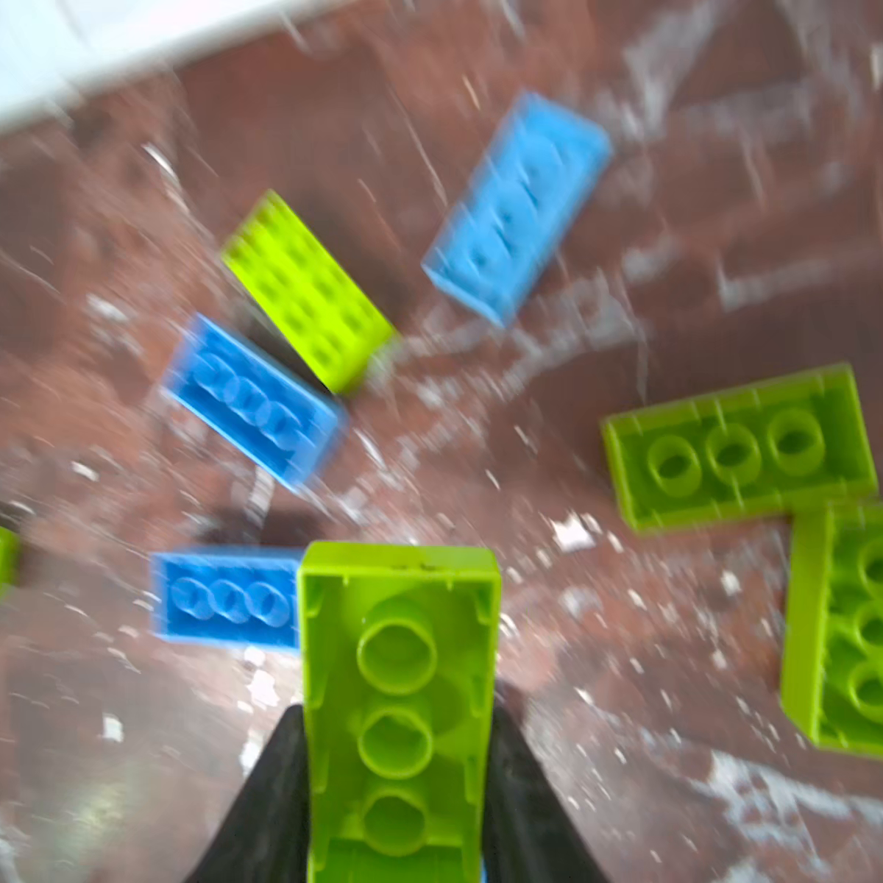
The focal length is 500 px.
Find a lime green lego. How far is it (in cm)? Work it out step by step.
Location: (401, 608)
Edges: (305, 712), (491, 712)
Apparent size = 491 - 305 = 186 px
Actual size ≈ 3.0 cm
Depth = focal length × actual size / apparent size = 500 × 3.0 / 186 = 8.1 cm
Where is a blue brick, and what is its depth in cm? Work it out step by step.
Location: (548, 154)
Edges: (472, 179), (563, 235)
Apparent size = √((563 - 472)² + (235 - 179)²) = 107 px
Actual size ≈ 3.7 cm
Depth = focal length × actual size / apparent size = 500 × 3.7 / 107 = 17.3 cm
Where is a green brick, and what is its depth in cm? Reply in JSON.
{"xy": [764, 449], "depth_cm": 14.7}
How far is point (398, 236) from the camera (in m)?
0.19
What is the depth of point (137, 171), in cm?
22.5
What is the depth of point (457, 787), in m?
0.08
